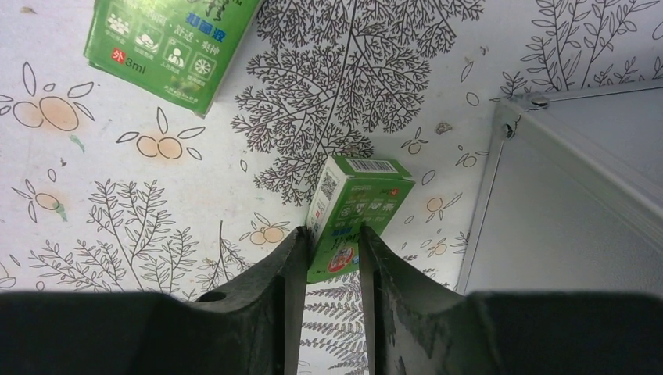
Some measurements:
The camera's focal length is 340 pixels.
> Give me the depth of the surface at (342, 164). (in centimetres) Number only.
12.6
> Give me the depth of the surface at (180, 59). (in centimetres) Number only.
9.7
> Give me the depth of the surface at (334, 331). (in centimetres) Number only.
22.2
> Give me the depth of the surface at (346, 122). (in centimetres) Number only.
13.3
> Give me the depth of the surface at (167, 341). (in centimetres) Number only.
3.3
